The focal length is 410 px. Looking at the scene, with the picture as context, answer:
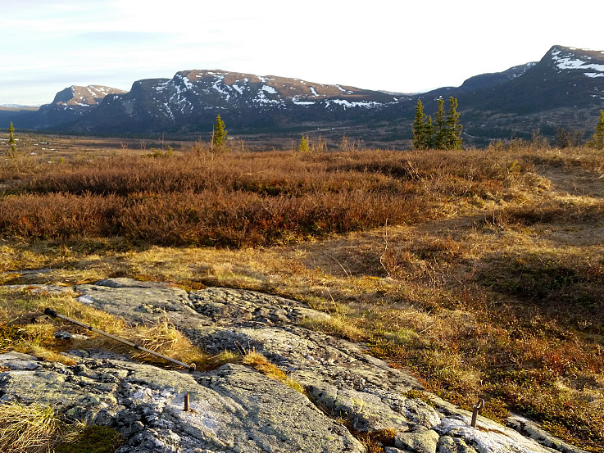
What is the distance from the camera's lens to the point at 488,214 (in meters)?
11.7

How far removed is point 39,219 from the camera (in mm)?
9911

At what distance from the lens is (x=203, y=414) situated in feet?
9.27

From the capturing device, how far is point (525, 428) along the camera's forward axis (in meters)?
3.52

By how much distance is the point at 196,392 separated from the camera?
3061 millimetres

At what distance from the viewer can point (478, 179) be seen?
15599 mm

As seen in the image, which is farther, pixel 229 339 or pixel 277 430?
pixel 229 339

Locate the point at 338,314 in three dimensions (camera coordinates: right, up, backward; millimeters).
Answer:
(516, -1260, -5867)

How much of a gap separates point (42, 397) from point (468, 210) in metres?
12.3

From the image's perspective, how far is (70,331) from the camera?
4239 mm

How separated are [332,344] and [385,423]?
1.69 meters

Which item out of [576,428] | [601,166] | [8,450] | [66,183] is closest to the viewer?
[8,450]

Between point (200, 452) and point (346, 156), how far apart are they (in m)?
20.8

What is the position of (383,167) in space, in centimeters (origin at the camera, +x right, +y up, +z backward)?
(362, 261, -1810)

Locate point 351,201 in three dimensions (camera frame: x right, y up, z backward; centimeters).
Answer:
(143, 74, -1190)

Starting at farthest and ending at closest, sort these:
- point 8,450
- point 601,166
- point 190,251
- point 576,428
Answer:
point 601,166 → point 190,251 → point 576,428 → point 8,450

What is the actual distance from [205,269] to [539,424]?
5.64 m

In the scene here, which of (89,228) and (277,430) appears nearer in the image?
(277,430)

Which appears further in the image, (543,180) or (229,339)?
(543,180)

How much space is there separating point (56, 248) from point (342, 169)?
40.0ft

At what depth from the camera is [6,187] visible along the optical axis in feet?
51.1

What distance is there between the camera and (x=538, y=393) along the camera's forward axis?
4119 mm

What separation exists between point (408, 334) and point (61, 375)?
3831mm
